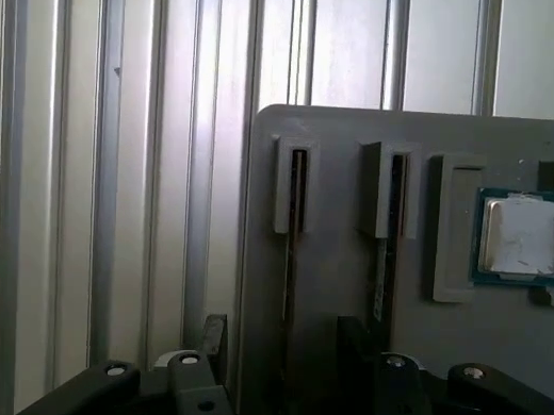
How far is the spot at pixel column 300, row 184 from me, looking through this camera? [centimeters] around 15.3cm
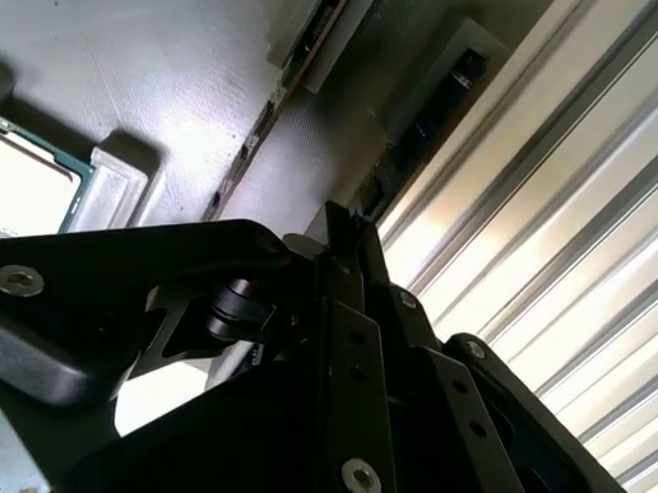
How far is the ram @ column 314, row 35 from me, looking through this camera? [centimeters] around 13.6cm
